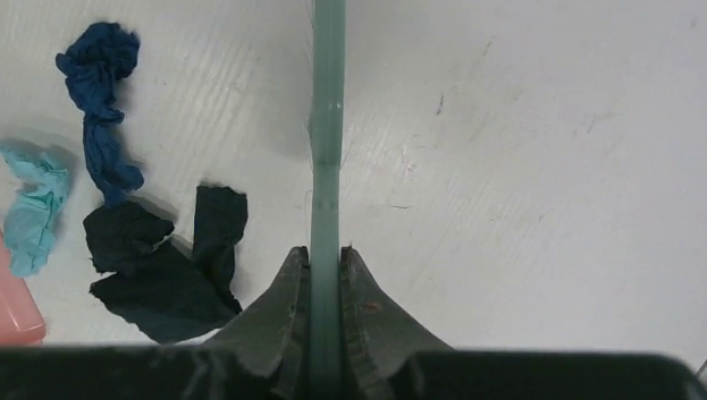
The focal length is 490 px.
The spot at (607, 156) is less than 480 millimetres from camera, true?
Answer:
Yes.
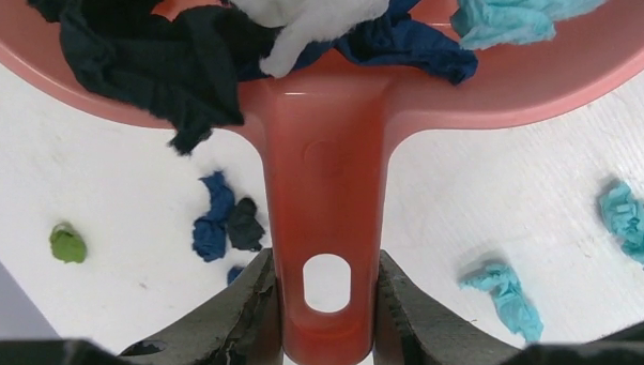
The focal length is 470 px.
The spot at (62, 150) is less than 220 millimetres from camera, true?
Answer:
No.
